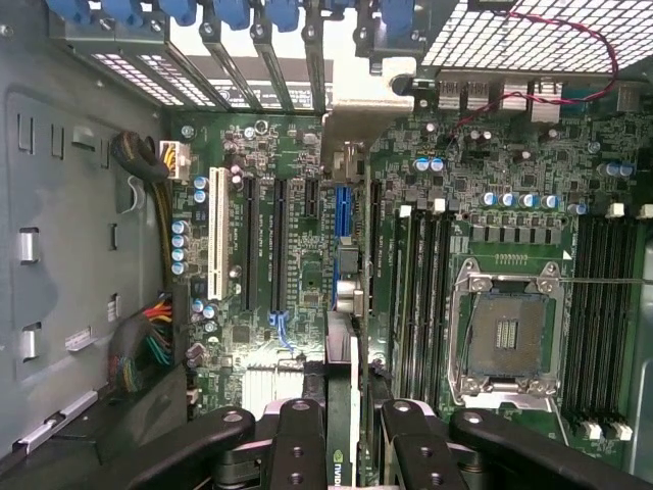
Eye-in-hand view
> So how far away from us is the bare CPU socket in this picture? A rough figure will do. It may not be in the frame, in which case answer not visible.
274 millimetres
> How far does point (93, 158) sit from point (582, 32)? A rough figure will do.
230 millimetres
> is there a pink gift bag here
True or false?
false
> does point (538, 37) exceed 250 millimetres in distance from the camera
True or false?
false
